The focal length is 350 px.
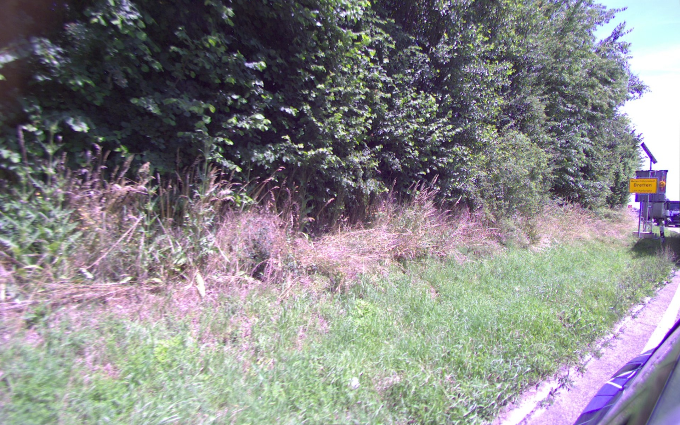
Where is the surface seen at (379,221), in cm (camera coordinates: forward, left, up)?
(699, -88, -24)

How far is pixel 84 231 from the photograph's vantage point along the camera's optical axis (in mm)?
3611

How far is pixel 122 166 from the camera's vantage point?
4.20 metres

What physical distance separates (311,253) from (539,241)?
7.56 meters

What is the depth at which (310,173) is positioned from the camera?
6.40m

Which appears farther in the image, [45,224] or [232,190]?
[232,190]

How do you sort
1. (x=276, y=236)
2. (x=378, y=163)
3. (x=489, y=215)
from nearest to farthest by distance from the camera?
(x=276, y=236), (x=378, y=163), (x=489, y=215)

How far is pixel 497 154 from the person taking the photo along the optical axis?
1022cm

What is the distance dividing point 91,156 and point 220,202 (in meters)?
1.61

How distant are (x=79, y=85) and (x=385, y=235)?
4.37 meters

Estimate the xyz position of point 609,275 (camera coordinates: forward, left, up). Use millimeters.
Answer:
(7567, -5894, -1379)

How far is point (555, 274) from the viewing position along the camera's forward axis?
24.8 feet

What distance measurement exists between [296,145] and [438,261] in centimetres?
351

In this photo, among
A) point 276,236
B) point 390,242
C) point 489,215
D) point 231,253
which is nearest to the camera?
point 231,253

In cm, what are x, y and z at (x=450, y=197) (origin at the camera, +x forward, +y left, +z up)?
(928, -303, 29)

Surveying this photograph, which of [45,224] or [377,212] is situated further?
[377,212]

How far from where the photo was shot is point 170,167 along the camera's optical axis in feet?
15.2

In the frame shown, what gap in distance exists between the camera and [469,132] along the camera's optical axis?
8.24 meters

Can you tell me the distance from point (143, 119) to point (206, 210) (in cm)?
132

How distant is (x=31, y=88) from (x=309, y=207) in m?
4.35

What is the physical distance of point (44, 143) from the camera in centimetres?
399

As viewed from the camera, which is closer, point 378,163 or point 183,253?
point 183,253

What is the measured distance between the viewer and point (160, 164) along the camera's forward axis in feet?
14.0
